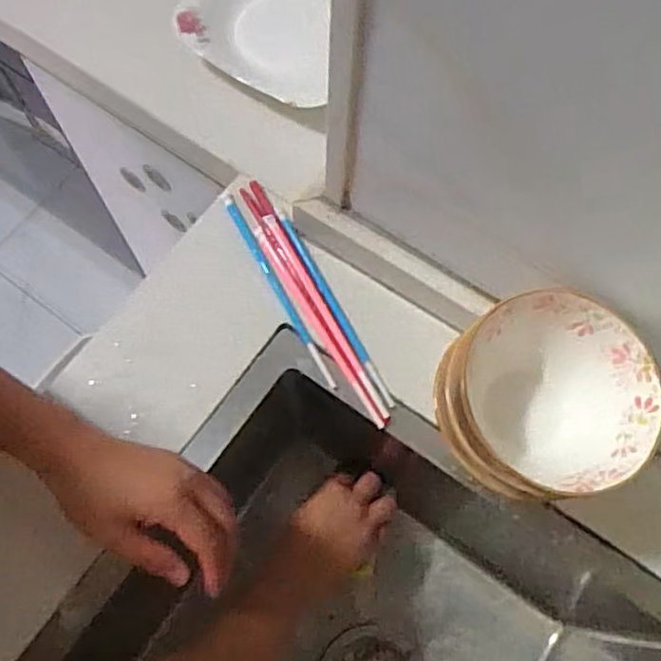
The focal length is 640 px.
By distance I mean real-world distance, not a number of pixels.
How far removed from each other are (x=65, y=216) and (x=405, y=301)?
118.3 cm

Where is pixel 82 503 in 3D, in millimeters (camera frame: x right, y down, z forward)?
(-150, 105, 385)

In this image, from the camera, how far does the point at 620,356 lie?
0.411m

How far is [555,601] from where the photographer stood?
2.058ft

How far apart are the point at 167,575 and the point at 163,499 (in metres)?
0.050

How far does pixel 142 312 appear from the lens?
0.535 m

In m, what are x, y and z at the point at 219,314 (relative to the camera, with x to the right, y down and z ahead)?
(-0.092, -0.013, 0.531)

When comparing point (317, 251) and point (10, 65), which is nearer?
point (317, 251)

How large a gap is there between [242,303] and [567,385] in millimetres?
261

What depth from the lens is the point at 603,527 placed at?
0.470 metres

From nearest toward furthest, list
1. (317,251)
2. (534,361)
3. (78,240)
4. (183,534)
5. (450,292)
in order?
(183,534) < (534,361) < (450,292) < (317,251) < (78,240)

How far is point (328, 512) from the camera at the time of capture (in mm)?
556

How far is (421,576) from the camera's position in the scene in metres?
0.646

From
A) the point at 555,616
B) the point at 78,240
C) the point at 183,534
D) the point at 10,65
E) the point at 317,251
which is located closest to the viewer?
the point at 183,534

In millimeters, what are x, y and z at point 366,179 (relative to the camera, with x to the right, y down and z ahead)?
(27, -114, 479)

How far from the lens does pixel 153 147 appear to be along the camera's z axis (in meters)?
0.746

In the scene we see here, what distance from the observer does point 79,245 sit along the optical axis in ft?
4.848

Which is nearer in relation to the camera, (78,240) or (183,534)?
(183,534)

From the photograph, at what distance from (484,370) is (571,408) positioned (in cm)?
6.3

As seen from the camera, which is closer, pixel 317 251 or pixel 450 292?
pixel 450 292

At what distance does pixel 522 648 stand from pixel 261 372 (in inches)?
15.26

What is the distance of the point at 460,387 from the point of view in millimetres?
417

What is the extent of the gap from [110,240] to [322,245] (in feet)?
3.377
